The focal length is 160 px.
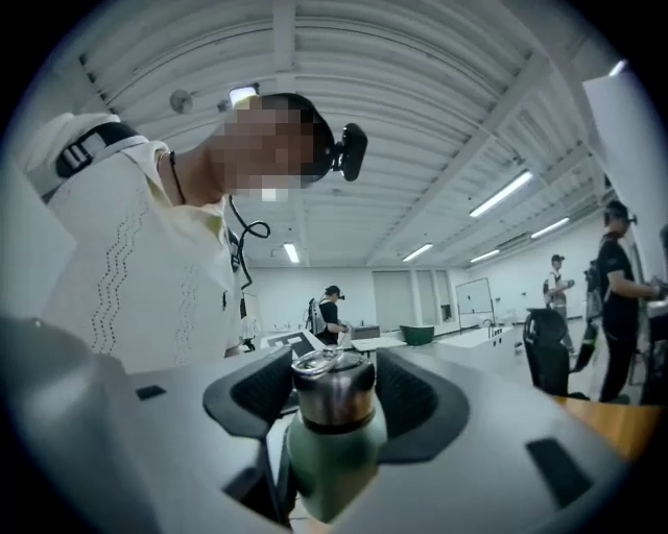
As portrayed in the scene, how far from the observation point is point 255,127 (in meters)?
0.17

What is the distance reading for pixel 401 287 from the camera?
470.9 centimetres

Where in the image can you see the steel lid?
(334, 391)

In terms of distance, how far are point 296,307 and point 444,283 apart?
487.6cm

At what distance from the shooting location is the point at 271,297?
13.944ft

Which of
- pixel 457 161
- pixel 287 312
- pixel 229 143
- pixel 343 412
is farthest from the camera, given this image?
pixel 287 312

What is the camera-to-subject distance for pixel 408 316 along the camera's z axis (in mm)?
4490

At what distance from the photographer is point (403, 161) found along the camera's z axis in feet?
5.23

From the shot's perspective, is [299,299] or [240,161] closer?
[240,161]

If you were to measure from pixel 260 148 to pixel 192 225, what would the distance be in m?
0.17

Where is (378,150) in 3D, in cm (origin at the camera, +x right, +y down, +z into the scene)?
(48.2, -129.0, 148.7)

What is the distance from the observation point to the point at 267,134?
18.0 centimetres

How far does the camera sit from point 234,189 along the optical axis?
0.24 m

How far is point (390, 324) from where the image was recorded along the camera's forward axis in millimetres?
4397

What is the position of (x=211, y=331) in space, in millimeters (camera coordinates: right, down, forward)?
(-236, 124, 244)

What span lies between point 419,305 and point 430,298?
54.5cm

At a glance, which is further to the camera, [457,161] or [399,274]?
[399,274]

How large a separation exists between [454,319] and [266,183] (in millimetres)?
6269
